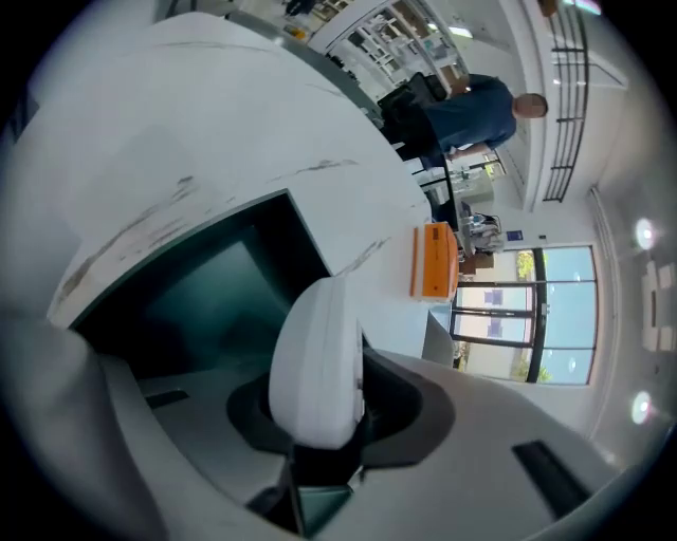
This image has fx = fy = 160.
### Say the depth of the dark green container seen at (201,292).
Approx. 8.9 centimetres

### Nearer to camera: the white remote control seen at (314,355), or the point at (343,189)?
The white remote control seen at (314,355)

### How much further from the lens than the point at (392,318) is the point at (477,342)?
Approx. 265.0 centimetres

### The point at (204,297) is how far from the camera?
Approx. 9.0 centimetres

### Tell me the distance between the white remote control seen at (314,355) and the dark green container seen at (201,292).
Approx. 9.0 centimetres

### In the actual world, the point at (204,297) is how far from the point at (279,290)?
Approx. 5.7 centimetres

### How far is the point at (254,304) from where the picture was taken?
Approx. 11.4 centimetres

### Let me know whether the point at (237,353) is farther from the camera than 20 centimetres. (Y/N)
N

